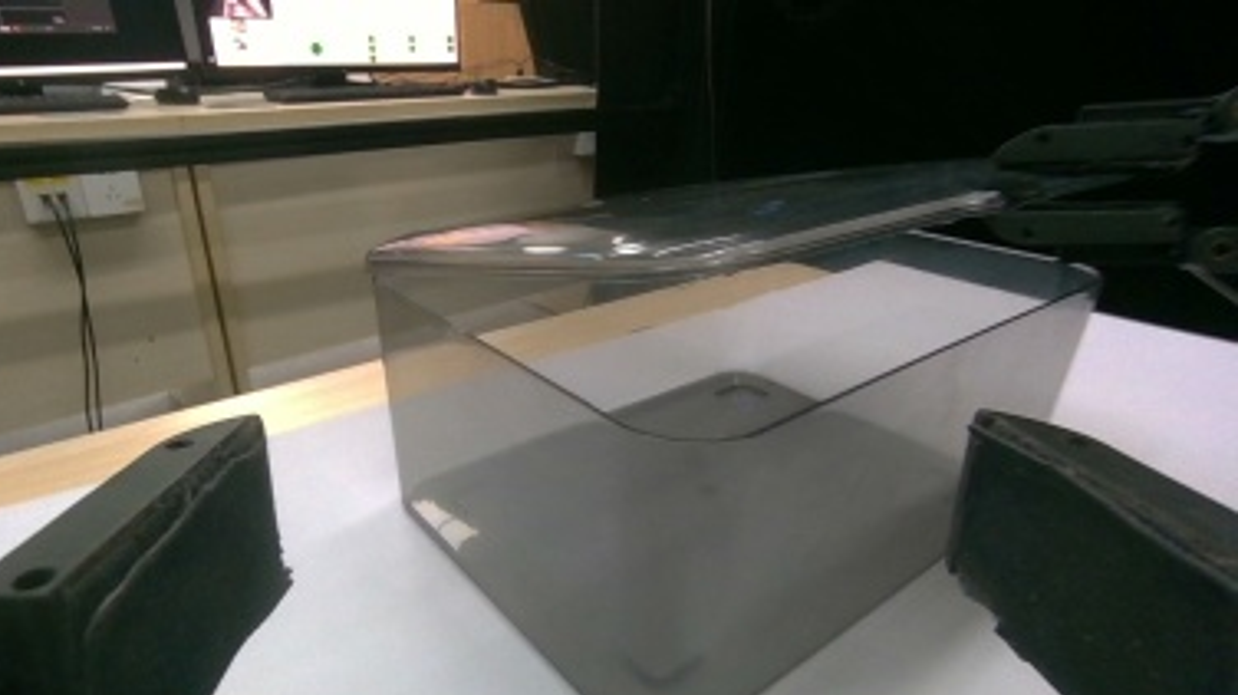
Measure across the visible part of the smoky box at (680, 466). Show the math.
Actual span ~ 24.7 cm
Edge pixels: (411, 507), (1052, 411)
Span in pixels = sqrt((1052 - 411)**2 + (507 - 411)**2) = 648 px
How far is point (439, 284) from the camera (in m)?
0.23
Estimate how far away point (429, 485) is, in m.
0.26
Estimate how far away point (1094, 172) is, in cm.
18.1
